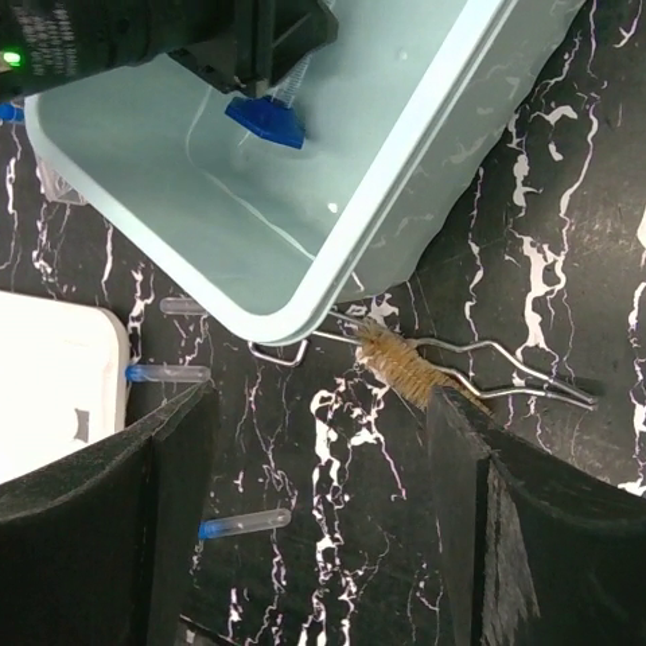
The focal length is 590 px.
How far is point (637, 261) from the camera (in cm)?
30.6
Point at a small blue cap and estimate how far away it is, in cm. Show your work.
Location: (271, 120)
Opposite edges: (232, 100), (303, 138)
Span in the image = √((303 − 232)² + (138 − 100)²) = 81 px
Real span ≈ 5.0 cm
Distance = focal length × real span ÷ span in the image = 590 × 5.0 ÷ 81 = 36.4 cm
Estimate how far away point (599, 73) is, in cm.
30.9
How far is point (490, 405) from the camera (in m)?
0.35
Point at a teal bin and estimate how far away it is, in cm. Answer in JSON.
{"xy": [283, 229], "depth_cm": 36.4}
